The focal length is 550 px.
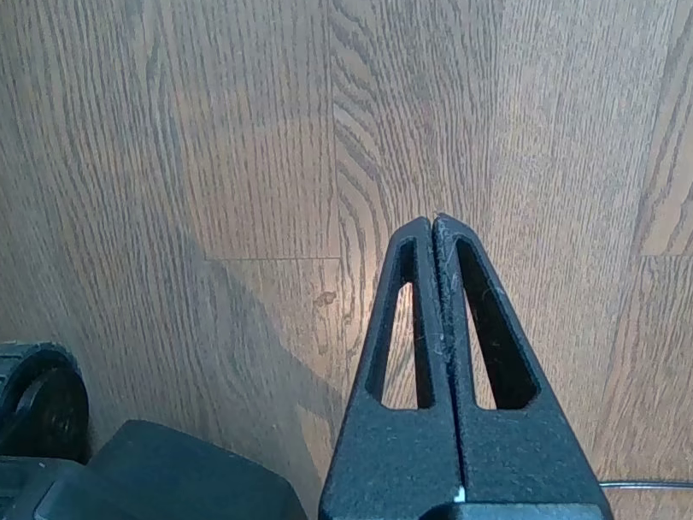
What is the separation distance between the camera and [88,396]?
0.560m

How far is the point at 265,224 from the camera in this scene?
1.539ft

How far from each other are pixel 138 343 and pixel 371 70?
32.8cm

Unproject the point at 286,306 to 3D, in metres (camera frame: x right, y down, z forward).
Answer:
(-0.053, 0.042, 0.499)

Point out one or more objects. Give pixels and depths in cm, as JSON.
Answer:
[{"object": "floor", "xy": [181, 119], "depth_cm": 43.9}, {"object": "wheel", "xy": [2, 396], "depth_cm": 43.9}]

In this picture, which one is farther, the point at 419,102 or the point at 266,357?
the point at 266,357

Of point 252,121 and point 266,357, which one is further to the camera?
point 266,357

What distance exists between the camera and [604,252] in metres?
0.449

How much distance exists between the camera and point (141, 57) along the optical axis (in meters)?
0.422

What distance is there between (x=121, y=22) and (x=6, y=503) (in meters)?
0.328

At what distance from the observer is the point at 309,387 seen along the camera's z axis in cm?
53.4

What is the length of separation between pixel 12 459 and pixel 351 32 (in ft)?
1.205

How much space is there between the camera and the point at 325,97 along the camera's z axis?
0.421 metres

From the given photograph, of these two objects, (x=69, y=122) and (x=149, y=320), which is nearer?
(x=69, y=122)

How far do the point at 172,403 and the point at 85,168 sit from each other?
0.238m

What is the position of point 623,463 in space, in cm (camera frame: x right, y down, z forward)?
(28.2, 20.8, 54.0)

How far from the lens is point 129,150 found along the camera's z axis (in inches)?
17.82

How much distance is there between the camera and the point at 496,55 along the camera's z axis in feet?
1.297
